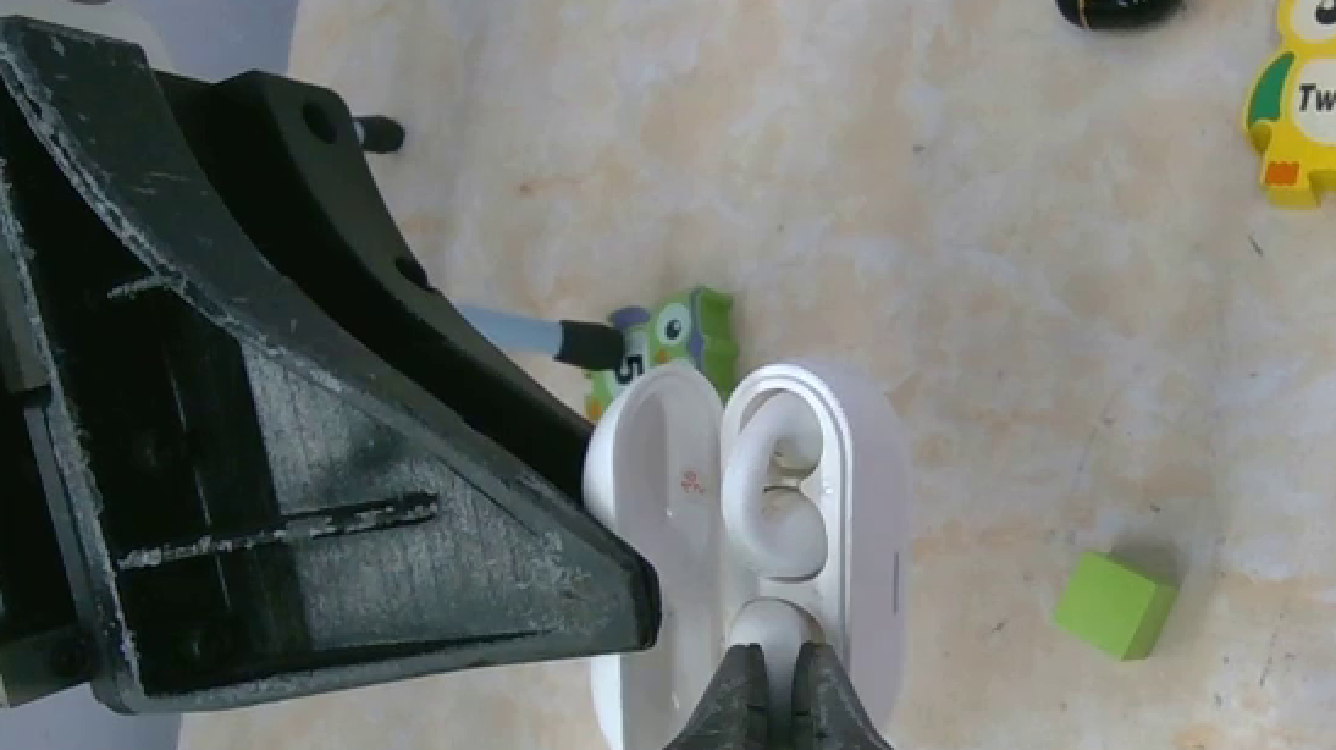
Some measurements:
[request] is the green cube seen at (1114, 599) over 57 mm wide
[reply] No
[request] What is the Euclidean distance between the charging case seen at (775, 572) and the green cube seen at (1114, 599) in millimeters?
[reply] Approx. 182 mm
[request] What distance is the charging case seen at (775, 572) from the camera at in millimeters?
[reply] Approx. 154 mm
